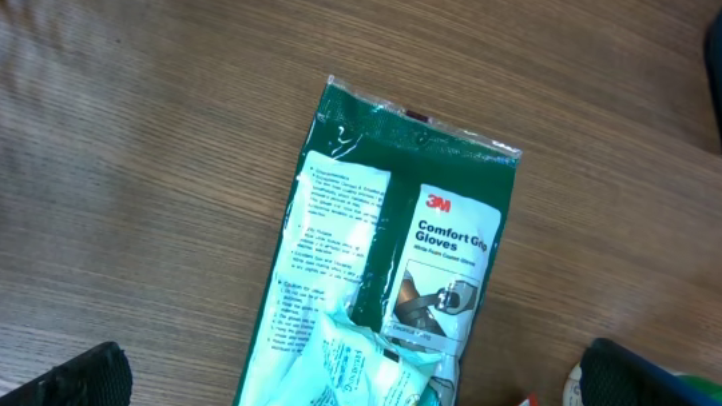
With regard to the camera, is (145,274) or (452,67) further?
(452,67)

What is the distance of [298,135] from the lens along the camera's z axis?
0.267 m

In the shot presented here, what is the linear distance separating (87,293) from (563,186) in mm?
305

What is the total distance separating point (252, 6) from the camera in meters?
0.269

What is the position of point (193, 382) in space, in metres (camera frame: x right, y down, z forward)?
(-0.095, 0.102, 0.241)

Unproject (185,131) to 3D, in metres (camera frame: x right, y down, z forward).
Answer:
(-0.103, -0.042, 0.254)

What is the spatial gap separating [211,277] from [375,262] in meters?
0.095

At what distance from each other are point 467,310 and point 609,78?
8.01 inches

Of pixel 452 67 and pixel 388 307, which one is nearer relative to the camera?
pixel 388 307

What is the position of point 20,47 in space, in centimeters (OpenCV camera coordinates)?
(-19.0, -8.7, 24.0)

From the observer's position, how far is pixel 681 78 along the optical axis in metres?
0.331

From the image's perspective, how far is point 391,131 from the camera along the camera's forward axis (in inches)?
10.54

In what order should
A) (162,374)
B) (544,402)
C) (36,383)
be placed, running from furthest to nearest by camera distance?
(544,402)
(162,374)
(36,383)

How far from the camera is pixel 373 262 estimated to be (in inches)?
9.97

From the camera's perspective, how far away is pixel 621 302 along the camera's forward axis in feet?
0.990

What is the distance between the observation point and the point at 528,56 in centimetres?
30.6

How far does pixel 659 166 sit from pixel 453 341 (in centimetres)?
20.7

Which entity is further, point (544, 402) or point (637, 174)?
point (637, 174)

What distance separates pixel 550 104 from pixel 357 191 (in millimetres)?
156

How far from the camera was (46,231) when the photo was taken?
0.233 meters

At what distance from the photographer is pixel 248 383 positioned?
0.233m

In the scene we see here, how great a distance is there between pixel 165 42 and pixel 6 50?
0.084 meters

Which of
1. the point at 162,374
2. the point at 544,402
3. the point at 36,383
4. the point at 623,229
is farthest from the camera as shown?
the point at 623,229
